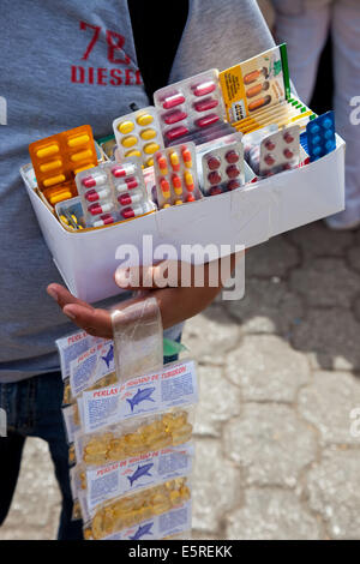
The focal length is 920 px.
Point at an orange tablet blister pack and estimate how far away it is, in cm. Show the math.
Pixel: (63, 161)
Edges: (43, 193), (85, 125)
Span in pixels = sqrt((85 - 43)^2 + (193 - 125)^2) = 80 px
Physical span ≈ 8.8 cm
Distance from the camera = focal length * physical span / span in pixels = 920 * 8.8 / 80 = 101.2 cm
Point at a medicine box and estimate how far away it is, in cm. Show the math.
Pixel: (196, 222)
Edges: (54, 256), (342, 186)
Span in pixels = sqrt((342 - 54)^2 + (256 - 186)^2) = 296 px
Physical span ≈ 33.2 cm
Distance from the camera = focal length * physical span / span in pixels = 920 * 33.2 / 296 = 103.2 cm
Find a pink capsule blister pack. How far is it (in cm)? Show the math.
Pixel: (113, 192)
Edges: (82, 201), (144, 185)
Span in pixels = sqrt((144 - 82)^2 + (201 - 185)^2) = 64 px
Physical span ≈ 6.9 cm
Distance from the camera = focal length * physical span / span in pixels = 920 * 6.9 / 64 = 99.2 cm
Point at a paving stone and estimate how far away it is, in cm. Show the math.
Pixel: (270, 444)
Edges: (228, 423), (307, 463)
Span in pixels = sqrt((307 - 228)^2 + (463 - 423)^2) = 89 px
Physical span ≈ 17.7 cm
Distance from the camera = focal length * physical span / span in pixels = 920 * 17.7 / 89 = 183.0 cm
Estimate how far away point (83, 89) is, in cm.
103.0
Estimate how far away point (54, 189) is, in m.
1.024
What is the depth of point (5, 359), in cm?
116.4
